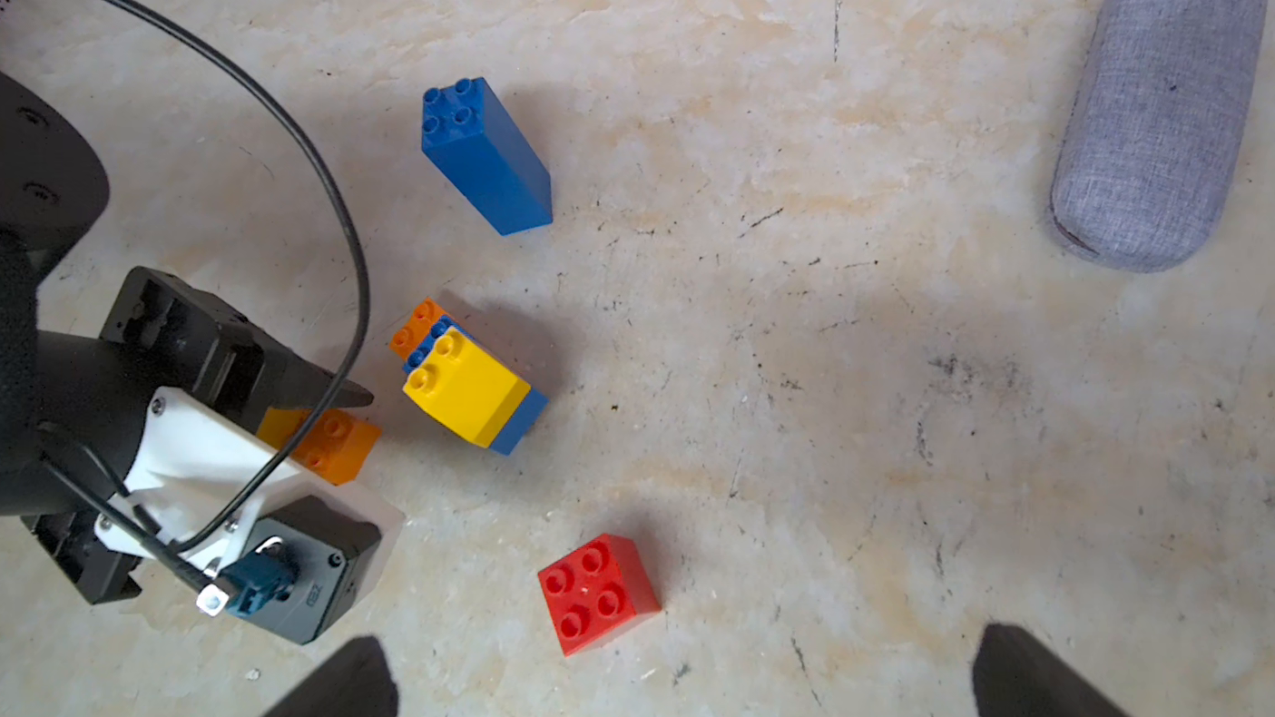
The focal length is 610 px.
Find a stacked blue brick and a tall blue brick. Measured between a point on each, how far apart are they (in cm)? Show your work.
Stacked blue brick: at (524, 417), depth: about 28.6 cm
Tall blue brick: at (486, 156), depth: about 29.7 cm
Difference across the image: about 11.9 cm
Depth difference = 29.7 - 28.6 = 1.1 cm
Straight-line distance = sqrt(difference across the image^2 + depth difference^2) = sqrt(11.9^2 + 1.1^2) = 12.0 cm
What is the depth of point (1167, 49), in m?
0.265
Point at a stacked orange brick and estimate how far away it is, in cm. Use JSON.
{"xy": [416, 325], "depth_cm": 32.1}
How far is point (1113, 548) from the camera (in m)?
0.241
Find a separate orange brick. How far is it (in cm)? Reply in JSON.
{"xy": [328, 446], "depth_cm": 30.6}
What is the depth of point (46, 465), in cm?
18.6
